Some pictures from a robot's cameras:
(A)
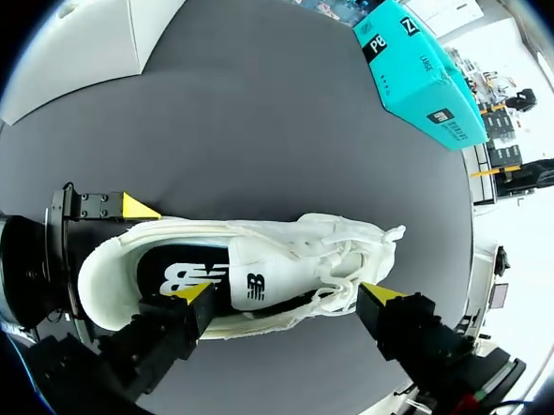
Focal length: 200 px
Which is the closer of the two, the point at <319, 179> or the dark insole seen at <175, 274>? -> dark insole seen at <175, 274>
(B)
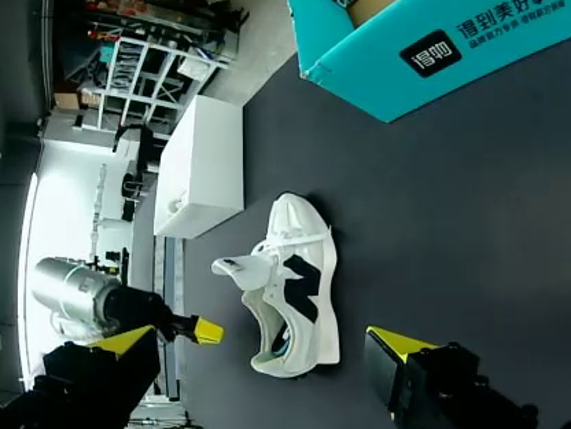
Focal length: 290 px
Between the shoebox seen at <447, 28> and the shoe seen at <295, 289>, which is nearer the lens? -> shoebox
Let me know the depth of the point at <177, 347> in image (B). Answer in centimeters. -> 101.7
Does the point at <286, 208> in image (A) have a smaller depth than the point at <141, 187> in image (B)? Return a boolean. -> True
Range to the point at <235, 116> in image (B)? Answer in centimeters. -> 74.3
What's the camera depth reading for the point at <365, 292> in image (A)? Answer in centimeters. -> 9.3
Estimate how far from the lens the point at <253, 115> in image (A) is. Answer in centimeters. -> 21.3
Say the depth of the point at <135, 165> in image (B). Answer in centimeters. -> 339.1
